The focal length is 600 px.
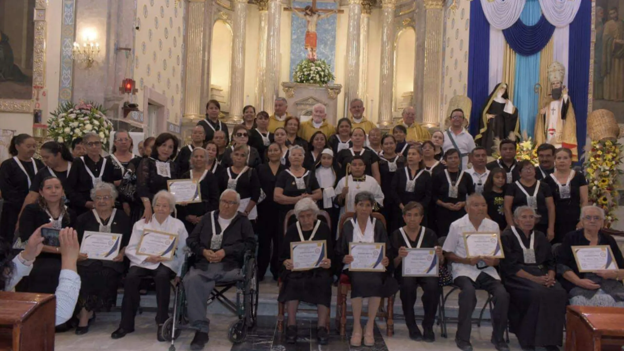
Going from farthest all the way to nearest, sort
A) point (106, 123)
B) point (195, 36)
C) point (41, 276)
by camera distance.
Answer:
point (195, 36) > point (106, 123) > point (41, 276)

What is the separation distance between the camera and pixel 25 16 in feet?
32.8

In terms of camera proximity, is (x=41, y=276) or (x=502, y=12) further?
(x=502, y=12)

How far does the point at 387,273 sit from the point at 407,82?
1283 cm

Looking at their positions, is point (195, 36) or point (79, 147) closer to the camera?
point (79, 147)

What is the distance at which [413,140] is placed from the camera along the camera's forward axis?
8805mm

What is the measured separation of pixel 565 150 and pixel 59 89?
804cm

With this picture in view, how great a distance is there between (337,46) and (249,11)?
2.99 metres

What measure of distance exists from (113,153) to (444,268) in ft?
13.5

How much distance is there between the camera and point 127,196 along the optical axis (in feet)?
22.0

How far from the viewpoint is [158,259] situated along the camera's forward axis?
586cm

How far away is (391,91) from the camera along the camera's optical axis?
17828mm

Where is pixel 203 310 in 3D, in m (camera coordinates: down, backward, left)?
(1.26, -5.62, 1.02)

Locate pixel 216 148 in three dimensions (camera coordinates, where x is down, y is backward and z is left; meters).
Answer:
(-0.34, -7.51, 1.19)

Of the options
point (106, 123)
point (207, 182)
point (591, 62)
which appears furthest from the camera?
point (591, 62)

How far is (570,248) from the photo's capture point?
608 centimetres

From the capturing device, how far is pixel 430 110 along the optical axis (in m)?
15.6

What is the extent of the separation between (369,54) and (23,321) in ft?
55.4

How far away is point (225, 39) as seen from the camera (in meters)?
18.3

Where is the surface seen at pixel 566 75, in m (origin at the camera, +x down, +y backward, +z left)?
(-2.14, -12.82, -5.44)

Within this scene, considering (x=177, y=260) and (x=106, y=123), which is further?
(x=106, y=123)

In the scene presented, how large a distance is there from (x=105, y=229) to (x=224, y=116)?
12.0 m

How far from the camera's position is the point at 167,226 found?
241 inches
